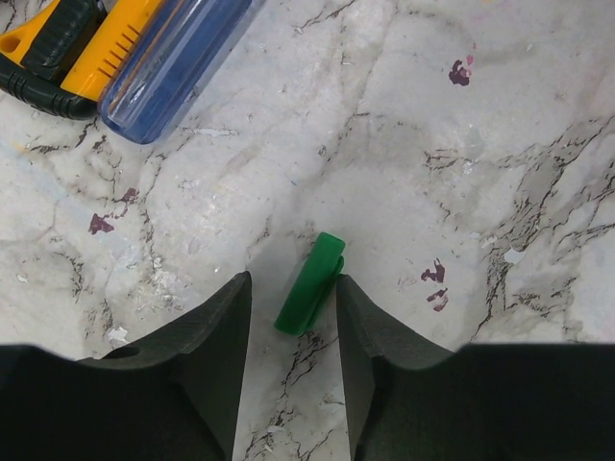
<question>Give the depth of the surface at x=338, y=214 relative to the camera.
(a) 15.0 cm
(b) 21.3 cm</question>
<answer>a</answer>
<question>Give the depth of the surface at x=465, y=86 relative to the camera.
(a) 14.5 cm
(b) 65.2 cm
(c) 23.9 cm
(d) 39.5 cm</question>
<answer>a</answer>
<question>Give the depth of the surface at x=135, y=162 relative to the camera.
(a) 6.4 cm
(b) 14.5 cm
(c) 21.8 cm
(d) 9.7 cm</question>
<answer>b</answer>
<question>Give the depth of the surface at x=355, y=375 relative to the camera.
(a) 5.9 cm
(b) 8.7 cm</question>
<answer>b</answer>
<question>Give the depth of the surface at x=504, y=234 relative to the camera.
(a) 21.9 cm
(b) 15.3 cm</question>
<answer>b</answer>
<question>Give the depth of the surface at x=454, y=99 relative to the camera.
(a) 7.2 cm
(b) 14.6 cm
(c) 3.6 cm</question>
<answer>b</answer>
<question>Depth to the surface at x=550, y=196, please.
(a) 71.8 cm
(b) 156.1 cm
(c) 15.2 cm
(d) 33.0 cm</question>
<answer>c</answer>
